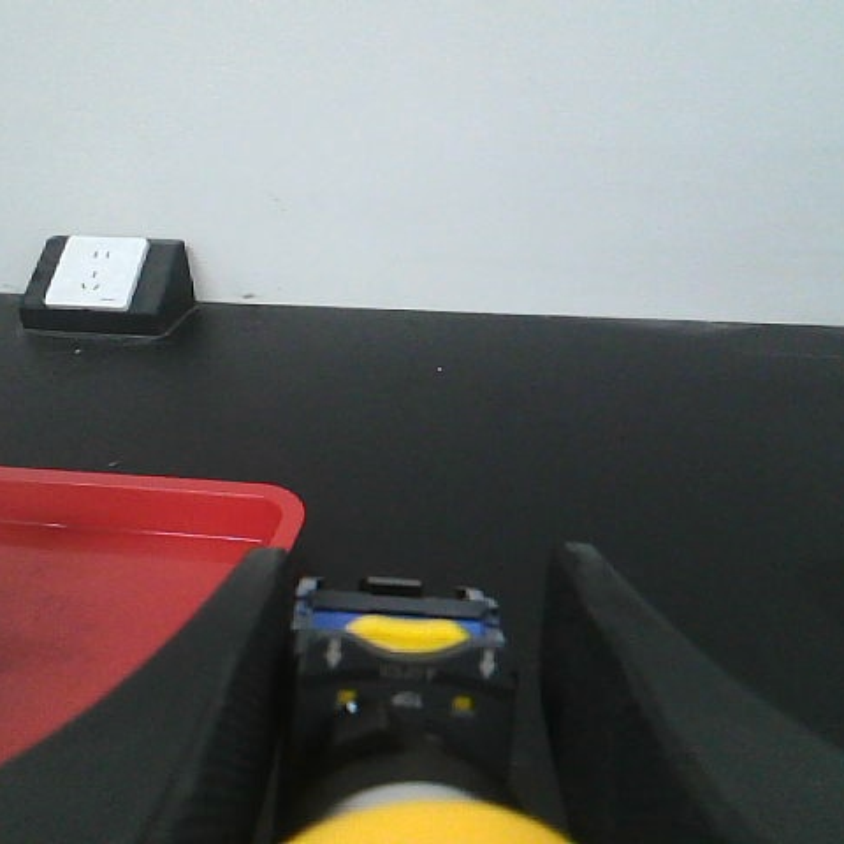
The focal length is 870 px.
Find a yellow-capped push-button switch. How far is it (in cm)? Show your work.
Position in the image: (396, 633)
Opposite edges: (346, 630), (466, 639)
Apparent size = sqrt((466 - 346)^2 + (639 - 630)^2) = 120 px
Physical size ≈ 1.3 cm
Distance from the camera = focal length * physical size / apparent size = 870 * 1.3 / 120 = 9.4 cm
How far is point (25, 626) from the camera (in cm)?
49.7
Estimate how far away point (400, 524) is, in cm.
57.4
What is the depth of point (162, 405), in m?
0.726
